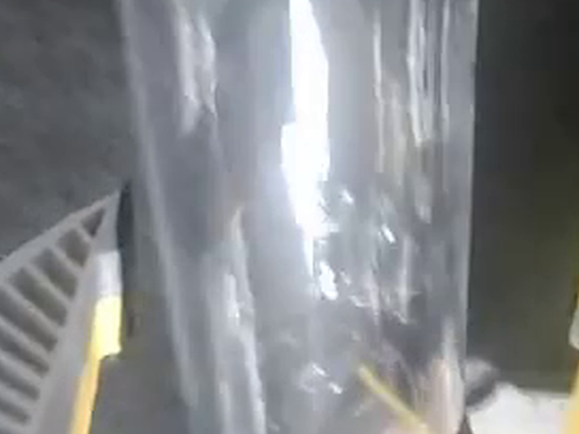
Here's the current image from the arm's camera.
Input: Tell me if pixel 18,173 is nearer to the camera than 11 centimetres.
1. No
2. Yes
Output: 1.
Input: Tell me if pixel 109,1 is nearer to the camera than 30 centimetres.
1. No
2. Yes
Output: 2.
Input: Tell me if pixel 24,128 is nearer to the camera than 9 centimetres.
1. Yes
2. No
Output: 2.
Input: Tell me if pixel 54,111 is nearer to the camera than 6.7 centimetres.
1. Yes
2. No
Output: 2.
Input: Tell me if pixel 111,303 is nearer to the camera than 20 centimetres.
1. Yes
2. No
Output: 1.
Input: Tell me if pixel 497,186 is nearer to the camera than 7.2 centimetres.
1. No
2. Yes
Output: 1.
